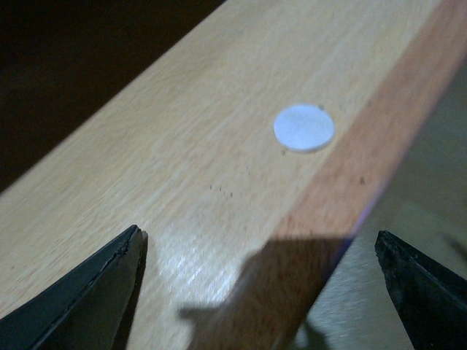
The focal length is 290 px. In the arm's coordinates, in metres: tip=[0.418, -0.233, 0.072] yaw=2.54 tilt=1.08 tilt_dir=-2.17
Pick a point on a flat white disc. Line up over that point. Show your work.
Flat white disc: at (303, 127)
Where the gripper would land: (258, 241)
Gap right in the picture ≈ 0.020 m
Gap up in the picture ≈ 0.048 m
Picture right, in the arm's axes = (cos(yaw), sin(yaw)) = (cos(2.54), sin(2.54)) = (-0.824, 0.566)
Picture up, in the arm's axes = (-sin(yaw), cos(yaw)) = (-0.566, -0.824)
Move = gap right · picture right + gap up · picture up = 0.020 · (-0.824, 0.566) + 0.048 · (-0.566, -0.824) = (-0.044, -0.028) m
Goal = tip + move = (0.418, -0.233) + (-0.044, -0.028) = (0.374, -0.261) m
Length of the move = √((-0.044)² + (-0.028)²) = 0.052 m
Lined up before moving (within 0.02 m)? 0.052 ≥ 0.02, so no
